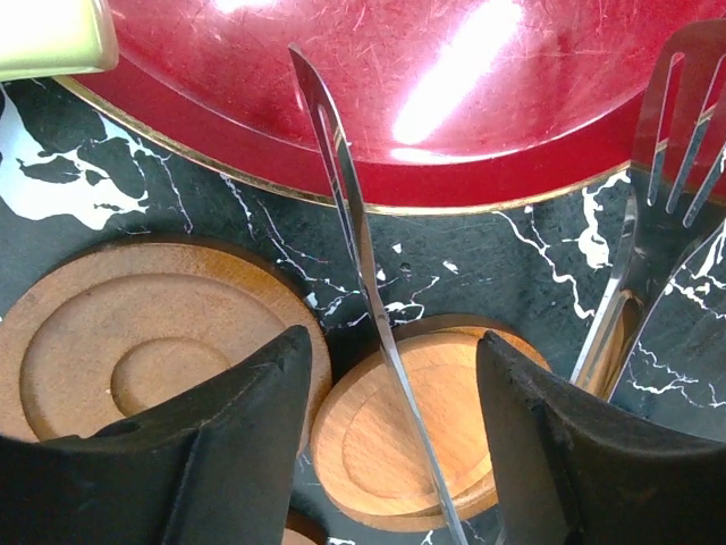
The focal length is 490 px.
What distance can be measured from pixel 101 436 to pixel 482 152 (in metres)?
0.14

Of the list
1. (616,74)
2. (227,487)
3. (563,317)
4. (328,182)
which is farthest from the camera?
(563,317)

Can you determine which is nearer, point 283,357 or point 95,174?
point 283,357

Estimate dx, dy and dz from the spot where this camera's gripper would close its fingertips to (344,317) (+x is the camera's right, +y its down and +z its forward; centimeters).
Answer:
(-1.6, -0.2, 3.9)

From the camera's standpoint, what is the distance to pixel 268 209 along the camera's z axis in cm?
16.6

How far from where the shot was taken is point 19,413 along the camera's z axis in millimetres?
165

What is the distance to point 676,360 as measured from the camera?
0.769ft

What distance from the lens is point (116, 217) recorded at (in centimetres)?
15.8

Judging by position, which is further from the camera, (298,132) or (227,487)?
(298,132)

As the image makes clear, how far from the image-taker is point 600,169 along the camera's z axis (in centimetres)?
15.4

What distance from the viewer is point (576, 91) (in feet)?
0.54

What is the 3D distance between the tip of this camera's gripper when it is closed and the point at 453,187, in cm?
5.1

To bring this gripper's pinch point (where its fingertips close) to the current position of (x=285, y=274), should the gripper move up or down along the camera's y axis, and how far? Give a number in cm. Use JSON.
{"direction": "up", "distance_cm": 1.9}

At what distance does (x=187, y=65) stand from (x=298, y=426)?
0.10 m

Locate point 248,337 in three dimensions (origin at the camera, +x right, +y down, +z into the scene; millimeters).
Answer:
(-39, 23, 174)

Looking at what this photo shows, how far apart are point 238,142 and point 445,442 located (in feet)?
0.46

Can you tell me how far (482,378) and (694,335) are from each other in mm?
160

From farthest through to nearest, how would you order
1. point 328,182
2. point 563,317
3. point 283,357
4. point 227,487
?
point 563,317
point 328,182
point 283,357
point 227,487

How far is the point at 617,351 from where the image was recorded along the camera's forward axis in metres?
0.16

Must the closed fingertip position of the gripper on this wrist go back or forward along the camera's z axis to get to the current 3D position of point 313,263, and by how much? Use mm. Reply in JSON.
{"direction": "forward", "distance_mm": 28}

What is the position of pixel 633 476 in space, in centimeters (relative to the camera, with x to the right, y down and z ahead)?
(2.8, 2.1, 4.9)

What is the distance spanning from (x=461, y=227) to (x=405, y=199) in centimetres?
4.2

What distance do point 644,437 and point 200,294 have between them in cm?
13.6

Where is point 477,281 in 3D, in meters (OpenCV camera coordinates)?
(0.046, 0.003, 0.193)

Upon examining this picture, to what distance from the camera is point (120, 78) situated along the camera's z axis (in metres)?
0.13

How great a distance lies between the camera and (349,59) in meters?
0.15
